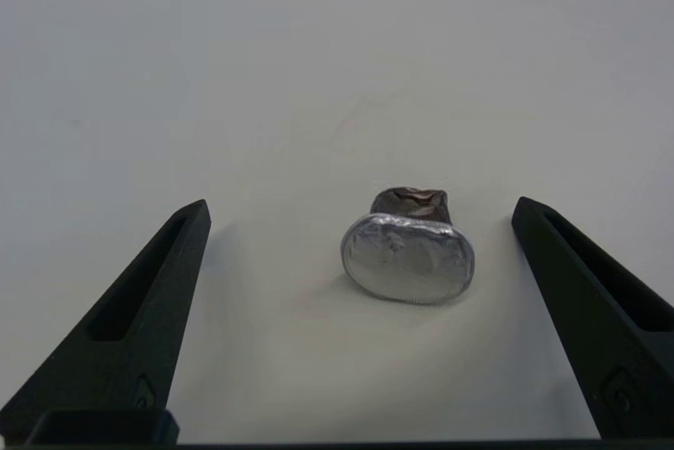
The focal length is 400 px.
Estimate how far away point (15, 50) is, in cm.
18.2
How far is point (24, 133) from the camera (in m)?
0.164
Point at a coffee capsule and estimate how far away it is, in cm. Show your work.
Position in the image: (408, 254)
Edges: (342, 239), (473, 250)
Size in the image = sqrt((473 - 342)^2 + (250 - 239)^2) = 131 px
Actual size: about 3.4 cm
Depth = focal length * actual size / size in the image = 400 * 3.4 / 131 = 10.4 cm
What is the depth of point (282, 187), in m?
0.144
